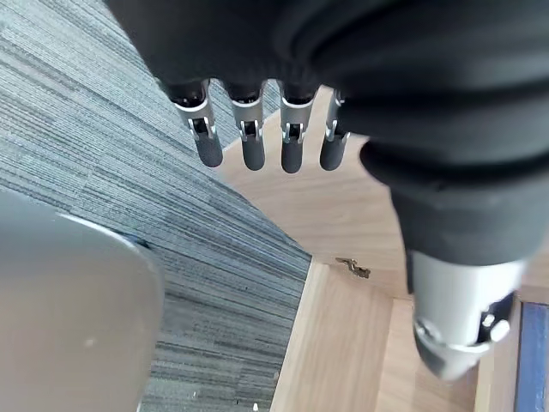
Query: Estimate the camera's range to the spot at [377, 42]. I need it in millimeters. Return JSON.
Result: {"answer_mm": 42}
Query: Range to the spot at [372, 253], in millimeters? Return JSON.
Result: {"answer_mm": 558}
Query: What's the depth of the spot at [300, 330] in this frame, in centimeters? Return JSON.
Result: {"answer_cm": 71.8}
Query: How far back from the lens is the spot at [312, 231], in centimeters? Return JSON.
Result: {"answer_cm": 60.8}
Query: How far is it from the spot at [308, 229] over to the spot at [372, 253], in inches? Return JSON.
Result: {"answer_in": 5.9}
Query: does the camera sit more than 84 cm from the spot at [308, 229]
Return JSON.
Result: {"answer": false}
